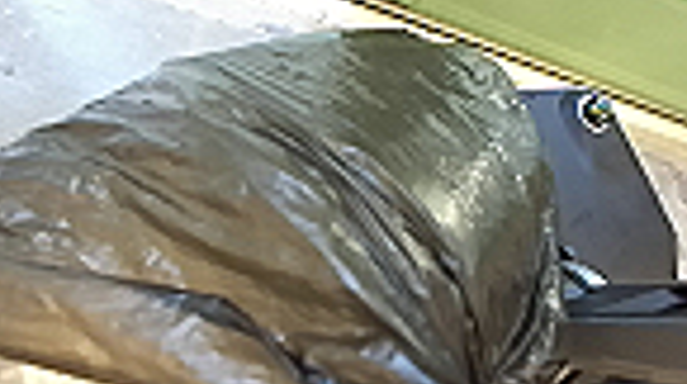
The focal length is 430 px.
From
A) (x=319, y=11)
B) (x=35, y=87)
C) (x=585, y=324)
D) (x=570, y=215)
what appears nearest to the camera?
(x=585, y=324)

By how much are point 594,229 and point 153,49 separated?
77.5 cm

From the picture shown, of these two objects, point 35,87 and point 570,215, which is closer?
point 570,215

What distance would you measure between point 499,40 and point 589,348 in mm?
857

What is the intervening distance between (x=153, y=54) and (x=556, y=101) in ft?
2.24

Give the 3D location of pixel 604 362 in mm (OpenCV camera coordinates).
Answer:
(146, 96, 232)

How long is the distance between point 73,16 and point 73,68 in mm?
102

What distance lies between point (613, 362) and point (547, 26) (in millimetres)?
839

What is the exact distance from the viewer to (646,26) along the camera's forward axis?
851 millimetres

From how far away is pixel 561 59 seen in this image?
3.211 feet

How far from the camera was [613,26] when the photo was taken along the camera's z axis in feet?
2.83

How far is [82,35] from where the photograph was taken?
772 millimetres

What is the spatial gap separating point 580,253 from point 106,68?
802 millimetres

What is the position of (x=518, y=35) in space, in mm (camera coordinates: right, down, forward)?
(384, -342, 928)

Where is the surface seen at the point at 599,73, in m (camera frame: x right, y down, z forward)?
(0.613, -0.284, 1.006)

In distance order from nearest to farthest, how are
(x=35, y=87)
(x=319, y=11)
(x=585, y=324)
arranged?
(x=585, y=324), (x=35, y=87), (x=319, y=11)

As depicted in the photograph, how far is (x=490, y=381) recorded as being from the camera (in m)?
0.15

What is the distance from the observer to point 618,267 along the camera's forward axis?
21.29 inches

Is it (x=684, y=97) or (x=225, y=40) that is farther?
(x=684, y=97)

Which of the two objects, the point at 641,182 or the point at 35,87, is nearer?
the point at 641,182

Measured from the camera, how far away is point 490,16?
0.89 m

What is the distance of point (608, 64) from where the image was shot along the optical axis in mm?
970

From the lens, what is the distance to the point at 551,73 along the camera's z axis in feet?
3.25
